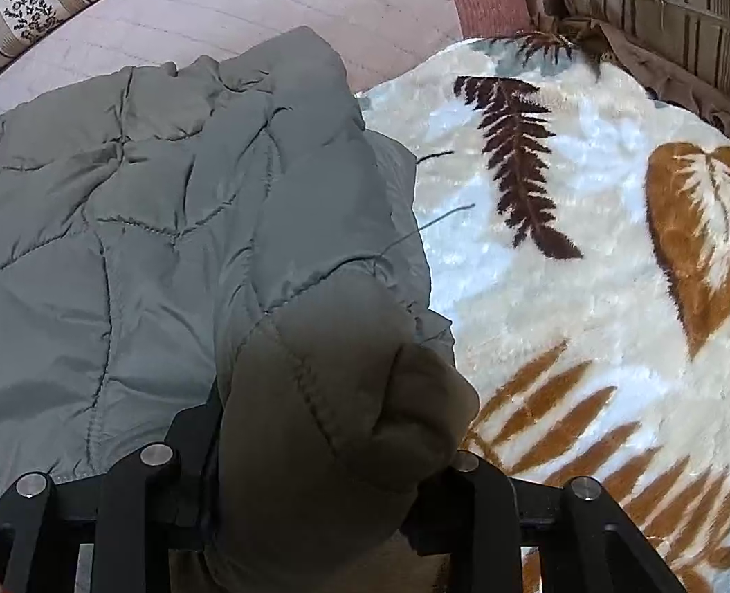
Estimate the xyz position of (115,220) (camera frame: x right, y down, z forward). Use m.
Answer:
(-0.100, -0.030, 0.149)

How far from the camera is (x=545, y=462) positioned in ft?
0.482

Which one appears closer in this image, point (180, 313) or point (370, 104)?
point (180, 313)

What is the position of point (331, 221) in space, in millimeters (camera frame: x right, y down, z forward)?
(-10, -22, 127)

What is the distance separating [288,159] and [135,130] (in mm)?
112

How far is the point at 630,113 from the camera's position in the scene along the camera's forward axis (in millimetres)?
248

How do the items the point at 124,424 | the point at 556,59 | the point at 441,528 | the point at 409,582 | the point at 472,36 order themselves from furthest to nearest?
the point at 472,36 > the point at 556,59 > the point at 409,582 > the point at 124,424 > the point at 441,528

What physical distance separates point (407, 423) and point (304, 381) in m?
0.021

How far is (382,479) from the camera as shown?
2.93 inches

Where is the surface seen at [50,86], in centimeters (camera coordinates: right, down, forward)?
(-32.9, -22.2, 31.9)

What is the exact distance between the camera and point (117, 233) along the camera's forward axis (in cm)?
14.5

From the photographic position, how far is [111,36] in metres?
0.316

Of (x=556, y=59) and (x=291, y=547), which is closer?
(x=291, y=547)

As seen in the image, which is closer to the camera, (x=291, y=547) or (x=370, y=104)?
(x=291, y=547)

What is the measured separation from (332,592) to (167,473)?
0.349 feet

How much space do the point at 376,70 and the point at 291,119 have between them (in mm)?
246

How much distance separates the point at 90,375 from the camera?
11.9 cm

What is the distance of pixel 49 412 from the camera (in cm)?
11.3

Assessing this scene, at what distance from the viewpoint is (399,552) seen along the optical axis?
14.0 cm

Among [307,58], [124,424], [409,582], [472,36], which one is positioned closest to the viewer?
[124,424]

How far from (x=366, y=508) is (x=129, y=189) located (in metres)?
0.156

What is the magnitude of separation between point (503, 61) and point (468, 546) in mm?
386

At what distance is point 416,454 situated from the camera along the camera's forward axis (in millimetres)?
74
